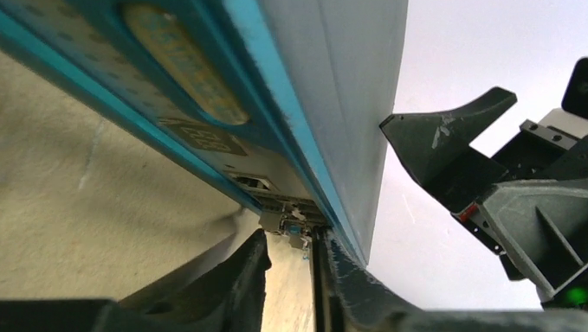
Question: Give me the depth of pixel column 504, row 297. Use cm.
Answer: 63.5

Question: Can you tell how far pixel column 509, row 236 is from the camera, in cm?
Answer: 18.5

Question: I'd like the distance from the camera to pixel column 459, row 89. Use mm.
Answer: 658

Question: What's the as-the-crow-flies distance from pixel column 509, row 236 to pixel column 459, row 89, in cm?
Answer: 53.8

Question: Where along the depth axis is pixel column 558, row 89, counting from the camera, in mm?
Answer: 609

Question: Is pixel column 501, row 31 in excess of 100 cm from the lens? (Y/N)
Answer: N.

